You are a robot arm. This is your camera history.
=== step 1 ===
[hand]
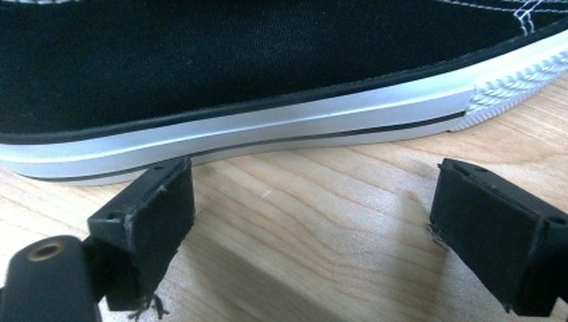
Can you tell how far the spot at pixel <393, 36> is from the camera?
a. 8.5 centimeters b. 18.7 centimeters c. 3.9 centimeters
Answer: a.
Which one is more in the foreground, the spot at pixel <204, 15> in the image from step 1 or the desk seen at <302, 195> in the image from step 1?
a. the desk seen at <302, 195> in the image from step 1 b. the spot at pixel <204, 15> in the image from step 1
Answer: b.
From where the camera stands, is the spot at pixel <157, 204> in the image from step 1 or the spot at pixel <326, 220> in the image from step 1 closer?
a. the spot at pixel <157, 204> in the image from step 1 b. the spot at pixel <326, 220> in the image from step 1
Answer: a.
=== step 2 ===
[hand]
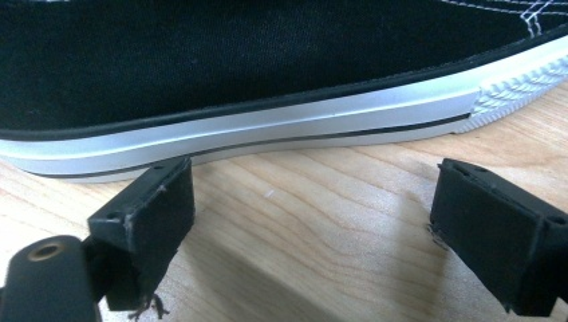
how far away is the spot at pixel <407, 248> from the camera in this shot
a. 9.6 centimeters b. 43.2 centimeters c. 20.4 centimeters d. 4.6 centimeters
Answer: a.
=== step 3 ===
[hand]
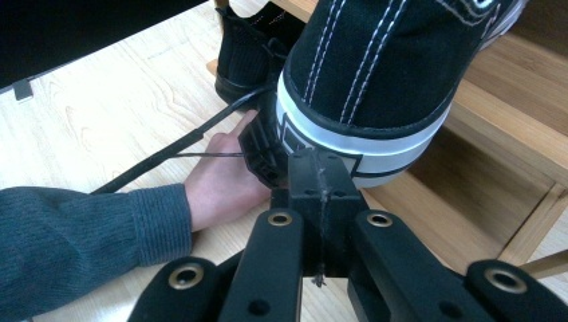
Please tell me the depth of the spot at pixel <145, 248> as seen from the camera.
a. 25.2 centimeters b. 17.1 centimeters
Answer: a.
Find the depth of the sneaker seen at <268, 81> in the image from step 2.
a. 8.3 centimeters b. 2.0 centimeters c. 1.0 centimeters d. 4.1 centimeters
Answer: a.
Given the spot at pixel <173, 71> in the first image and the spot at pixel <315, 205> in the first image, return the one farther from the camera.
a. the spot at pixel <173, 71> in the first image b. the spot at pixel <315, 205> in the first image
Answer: b.
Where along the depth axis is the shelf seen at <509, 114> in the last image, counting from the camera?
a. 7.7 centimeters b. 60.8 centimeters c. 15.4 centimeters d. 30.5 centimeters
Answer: c.
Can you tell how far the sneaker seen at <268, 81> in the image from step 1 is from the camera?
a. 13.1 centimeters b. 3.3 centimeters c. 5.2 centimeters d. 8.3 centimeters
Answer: d.
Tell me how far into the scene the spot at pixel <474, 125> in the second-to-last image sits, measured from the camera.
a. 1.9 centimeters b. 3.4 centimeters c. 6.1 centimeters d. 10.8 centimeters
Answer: d.
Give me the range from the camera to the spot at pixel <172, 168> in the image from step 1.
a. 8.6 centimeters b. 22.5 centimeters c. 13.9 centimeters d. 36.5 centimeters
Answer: a.
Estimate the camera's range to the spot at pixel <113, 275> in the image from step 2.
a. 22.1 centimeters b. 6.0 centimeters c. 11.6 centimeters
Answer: b.
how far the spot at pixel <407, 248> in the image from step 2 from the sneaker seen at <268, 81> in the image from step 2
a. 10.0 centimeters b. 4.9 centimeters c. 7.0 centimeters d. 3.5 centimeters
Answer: c.
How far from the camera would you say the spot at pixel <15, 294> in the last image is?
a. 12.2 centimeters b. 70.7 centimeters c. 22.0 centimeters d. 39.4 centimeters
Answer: c.
